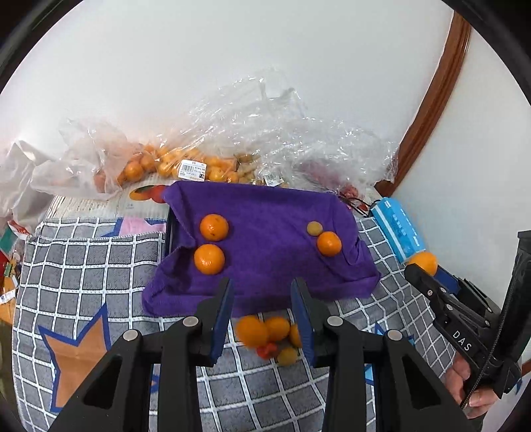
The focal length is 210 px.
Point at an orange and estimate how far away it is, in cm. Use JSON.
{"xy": [209, 258], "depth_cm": 24.9}
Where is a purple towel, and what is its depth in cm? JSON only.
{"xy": [268, 248], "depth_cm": 32.1}
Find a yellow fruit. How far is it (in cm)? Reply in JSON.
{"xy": [277, 326], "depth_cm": 22.2}
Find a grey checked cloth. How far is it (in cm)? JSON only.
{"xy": [116, 263], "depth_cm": 23.0}
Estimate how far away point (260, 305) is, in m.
0.239
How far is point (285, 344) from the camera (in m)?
0.224
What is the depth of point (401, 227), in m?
0.382
